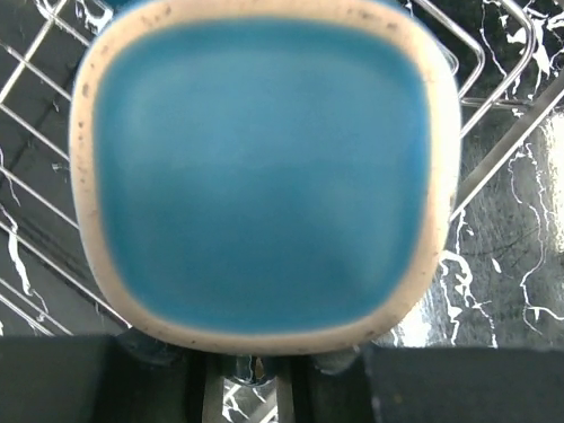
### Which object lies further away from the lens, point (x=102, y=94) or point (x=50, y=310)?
Point (x=50, y=310) lies farther out.

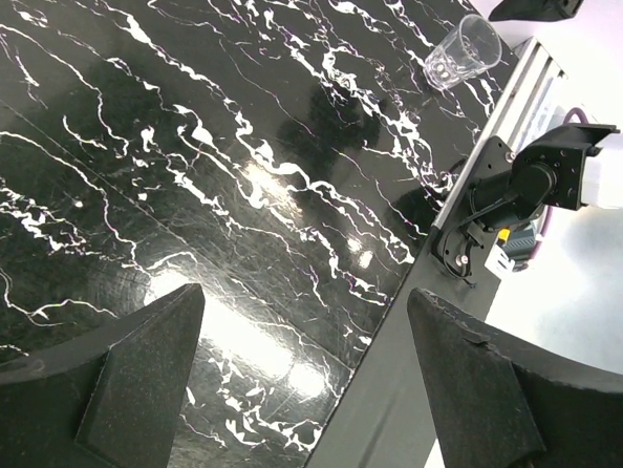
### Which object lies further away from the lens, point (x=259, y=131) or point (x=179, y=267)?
Point (x=259, y=131) lies farther out.

